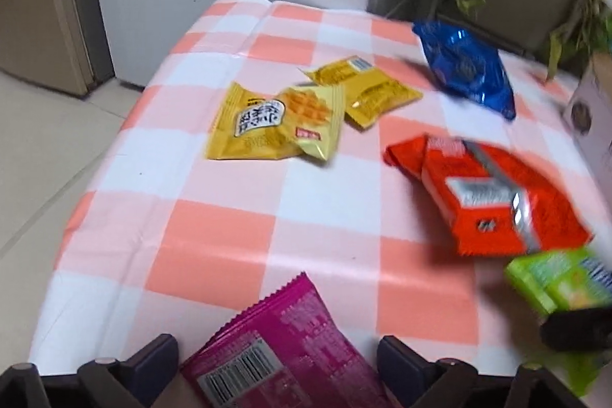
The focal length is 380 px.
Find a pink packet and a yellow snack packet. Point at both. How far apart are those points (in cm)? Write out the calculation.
Pink packet: at (281, 376), depth ≈ 14.3 cm
Yellow snack packet: at (301, 121), depth ≈ 22.4 cm
Difference across the image ≈ 12.9 cm
Depth difference = 22.4 - 14.3 = 8.1 cm
Distance = √(difference across the image² + depth difference²) = √(12.9² + 8.1²) = 15.2 cm
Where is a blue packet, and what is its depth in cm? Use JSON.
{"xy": [467, 68], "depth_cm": 24.6}
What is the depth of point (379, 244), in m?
0.195
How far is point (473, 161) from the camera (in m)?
0.185
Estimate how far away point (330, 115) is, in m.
0.230
